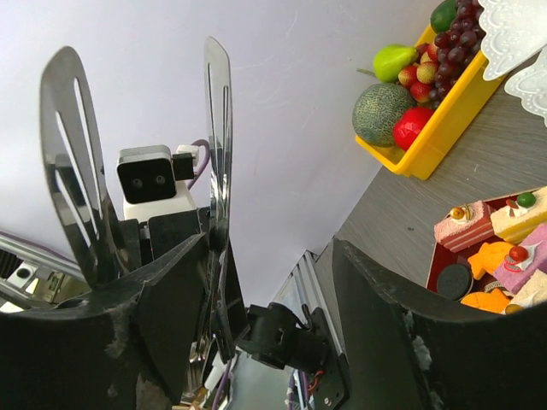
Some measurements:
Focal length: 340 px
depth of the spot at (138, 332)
75 mm.
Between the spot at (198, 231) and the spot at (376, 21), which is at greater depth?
The spot at (376, 21).
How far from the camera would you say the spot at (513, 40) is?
276 mm.
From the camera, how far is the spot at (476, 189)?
431 mm.
